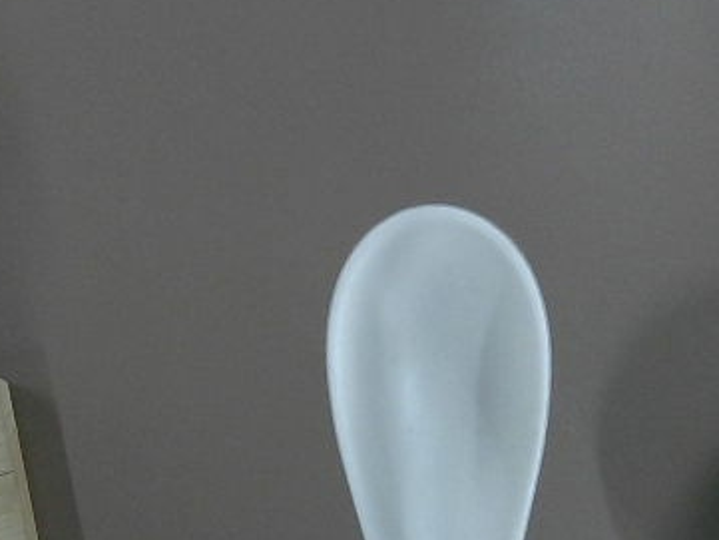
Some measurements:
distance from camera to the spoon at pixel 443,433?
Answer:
roughly 15.5cm
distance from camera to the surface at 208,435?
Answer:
roughly 33.8cm
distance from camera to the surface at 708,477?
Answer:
roughly 34.7cm
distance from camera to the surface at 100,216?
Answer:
roughly 34.8cm
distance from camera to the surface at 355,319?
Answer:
roughly 17.5cm
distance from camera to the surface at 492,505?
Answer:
roughly 14.9cm
